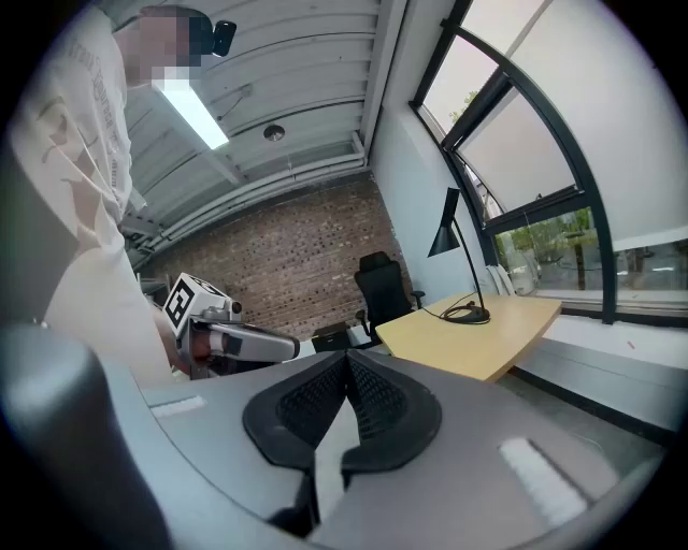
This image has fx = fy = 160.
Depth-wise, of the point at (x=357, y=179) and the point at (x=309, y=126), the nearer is the point at (x=309, y=126).
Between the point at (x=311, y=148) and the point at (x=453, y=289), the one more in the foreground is the point at (x=453, y=289).
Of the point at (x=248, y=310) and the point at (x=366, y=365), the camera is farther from the point at (x=248, y=310).
